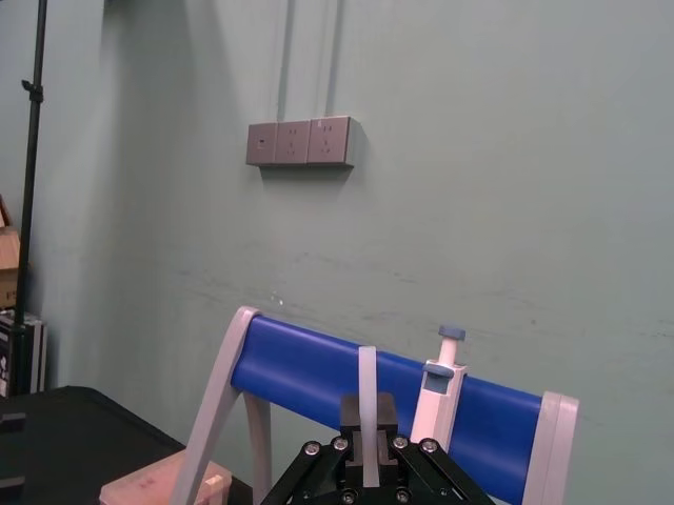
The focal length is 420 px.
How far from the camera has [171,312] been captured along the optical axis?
110.8 centimetres

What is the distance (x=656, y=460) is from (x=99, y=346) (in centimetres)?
142.3

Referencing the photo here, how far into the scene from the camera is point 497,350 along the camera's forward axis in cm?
63.9

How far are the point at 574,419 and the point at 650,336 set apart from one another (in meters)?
0.377

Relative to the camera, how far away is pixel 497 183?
646 millimetres

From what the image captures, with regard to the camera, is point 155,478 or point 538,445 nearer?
point 538,445

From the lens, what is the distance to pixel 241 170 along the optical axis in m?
0.967

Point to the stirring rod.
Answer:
(368, 385)

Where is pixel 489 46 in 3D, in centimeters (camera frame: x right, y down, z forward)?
(23.6, -34.0, 65.7)

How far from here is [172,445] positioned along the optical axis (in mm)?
638

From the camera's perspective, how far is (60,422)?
0.658 m

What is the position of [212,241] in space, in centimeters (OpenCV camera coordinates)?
(-31.8, -4.4, 102.1)

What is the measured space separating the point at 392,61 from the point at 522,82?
0.788 ft

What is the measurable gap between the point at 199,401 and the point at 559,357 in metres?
0.831

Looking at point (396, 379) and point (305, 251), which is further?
point (305, 251)

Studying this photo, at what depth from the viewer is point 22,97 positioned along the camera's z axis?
1706 mm

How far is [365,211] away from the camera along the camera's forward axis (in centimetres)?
77.6

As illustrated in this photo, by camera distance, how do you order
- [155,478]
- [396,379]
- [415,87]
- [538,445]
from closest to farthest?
1. [538,445]
2. [396,379]
3. [155,478]
4. [415,87]
